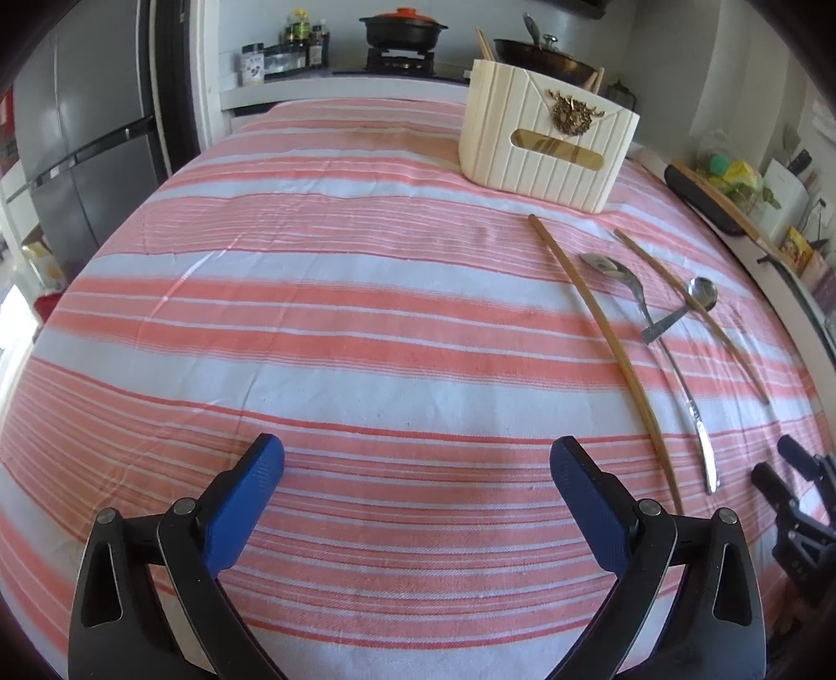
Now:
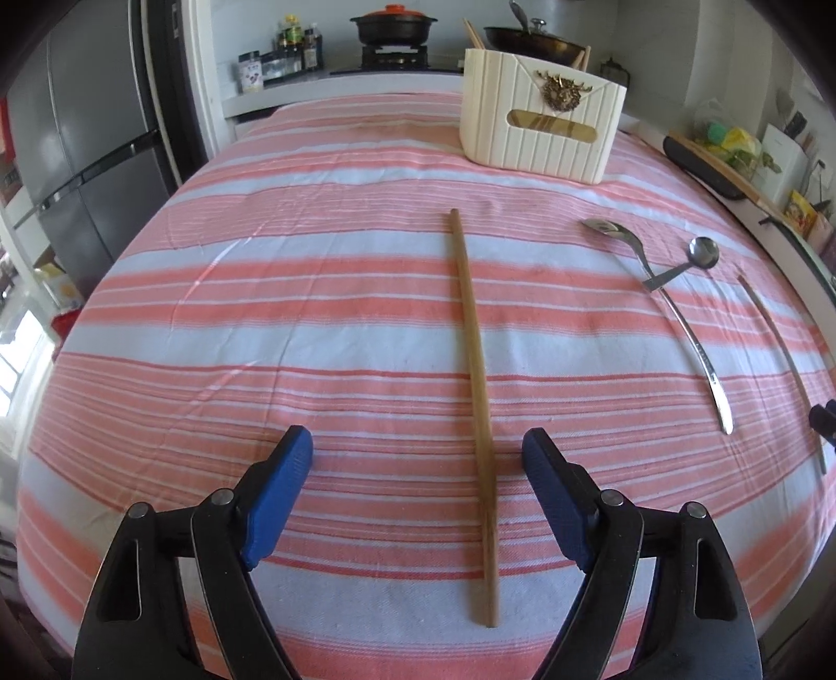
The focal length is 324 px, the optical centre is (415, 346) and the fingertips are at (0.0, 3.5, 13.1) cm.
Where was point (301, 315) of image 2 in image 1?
[270, 350]
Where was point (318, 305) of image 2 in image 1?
[288, 340]
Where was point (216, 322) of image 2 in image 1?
[181, 348]
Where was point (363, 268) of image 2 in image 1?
[341, 299]
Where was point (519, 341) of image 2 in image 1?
[506, 397]
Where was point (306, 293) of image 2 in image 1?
[277, 323]
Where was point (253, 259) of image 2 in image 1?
[224, 276]
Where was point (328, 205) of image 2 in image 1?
[311, 220]
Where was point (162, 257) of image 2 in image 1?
[133, 262]
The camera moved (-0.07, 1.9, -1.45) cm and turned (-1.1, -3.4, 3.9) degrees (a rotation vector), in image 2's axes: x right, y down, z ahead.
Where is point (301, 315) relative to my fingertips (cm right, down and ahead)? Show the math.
Match in image 1: (270, 350)
Lens distortion: small
With the camera's turn undone = (270, 350) rotated by (1.1, 3.4, -3.9) degrees = (293, 353)
Shift in y = 353 - 315 = 38 px
Pixels from centre = 353 - 346 = 7 px
Depth = (focal length × move down - pixels from centre × move ahead) / shift = (324 × 1.9 - 7 × (-1.45)) / 38 = (615.6 - (-10.15)) / 38 = 625.75 / 38 = 16.5 cm
Right of the camera ≈ -6.1 cm
Down from the camera ≈ -1.7 cm
Offset = (right, down, depth) - fingertips = (-6.1, -1.7, 16.5) - (0.0, 3.5, 13.1) = (-6.1, -5.2, 3.4) cm
Is that point where the fingertips would close? no
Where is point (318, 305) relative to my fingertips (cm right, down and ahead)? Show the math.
Match in image 1: (288, 340)
Lens distortion: small
With the camera's turn undone = (288, 340) rotated by (1.1, 3.4, -3.9) degrees = (309, 342)
Shift in y = 342 - 305 = 37 px
Pixels from centre = 342 - 346 = -4 px
Depth = (focal length × move down - pixels from centre × move ahead) / shift = (324 × 1.9 - (-4) × (-1.45)) / 37 = (615.6 - 5.8) / 37 = 609.8 / 37 = 16.5 cm
Right of the camera ≈ -5.1 cm
Down from the camera ≈ -2.1 cm
Offset = (right, down, depth) - fingertips = (-5.1, -2.1, 16.5) - (0.0, 3.5, 13.1) = (-5.1, -5.6, 3.4) cm
Is that point where the fingertips would close? no
